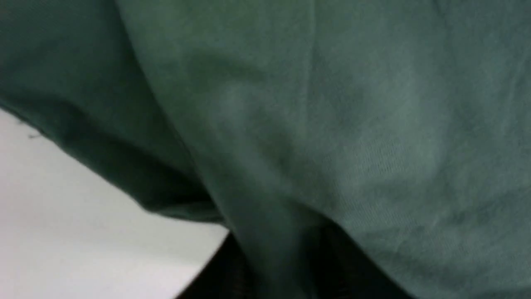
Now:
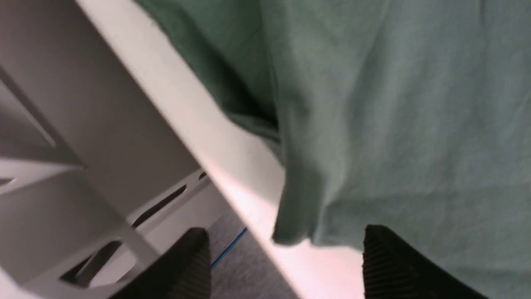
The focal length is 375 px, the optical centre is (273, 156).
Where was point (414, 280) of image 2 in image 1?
on the gripper
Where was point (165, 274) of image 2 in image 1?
on the gripper
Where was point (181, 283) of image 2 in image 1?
on the gripper
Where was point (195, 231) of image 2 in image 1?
on the gripper
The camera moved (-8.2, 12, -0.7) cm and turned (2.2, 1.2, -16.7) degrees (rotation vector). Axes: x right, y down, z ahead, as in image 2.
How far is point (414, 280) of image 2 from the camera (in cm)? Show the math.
Same point in image 1: it moves with the camera, so can't triangulate
Estimated depth ≈ 8.2 cm
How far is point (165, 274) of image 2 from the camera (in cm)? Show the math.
Same point in image 1: it moves with the camera, so can't triangulate
Estimated depth ≈ 8.7 cm
